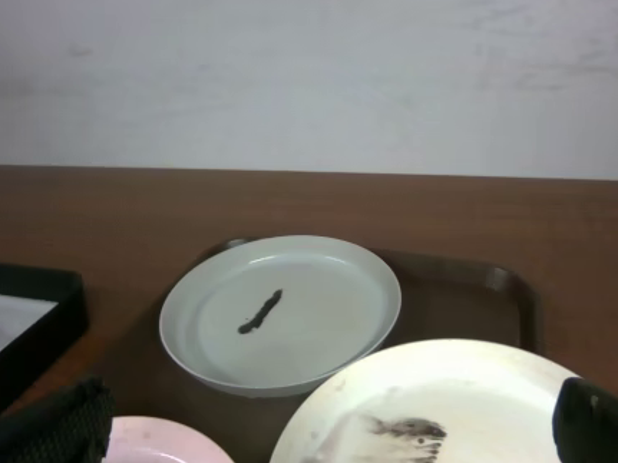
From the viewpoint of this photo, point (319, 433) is 27.6 centimeters away.
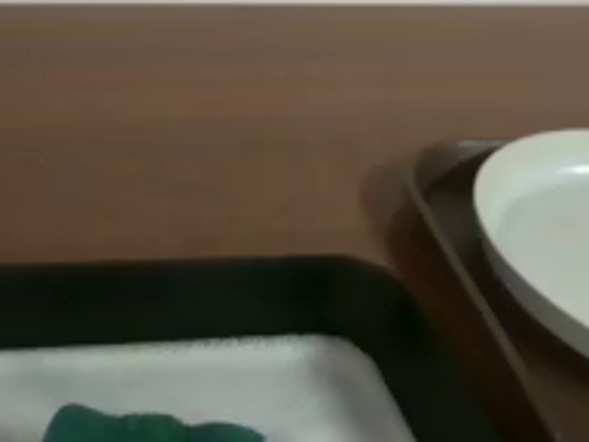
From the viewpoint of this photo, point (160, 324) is 35.5 centimeters away.
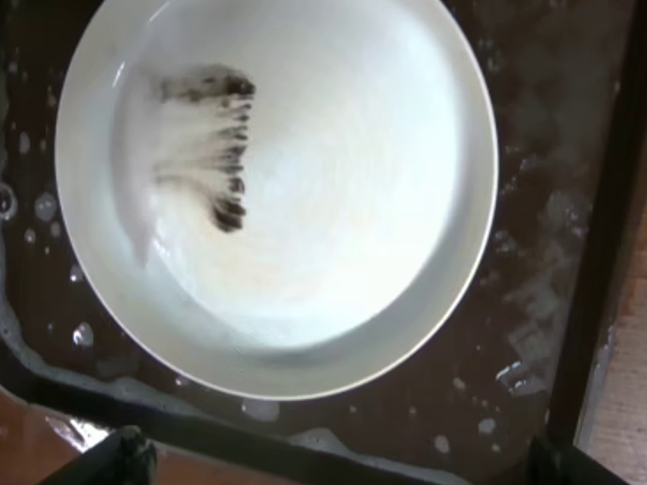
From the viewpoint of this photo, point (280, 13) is 23.7 centimeters away.
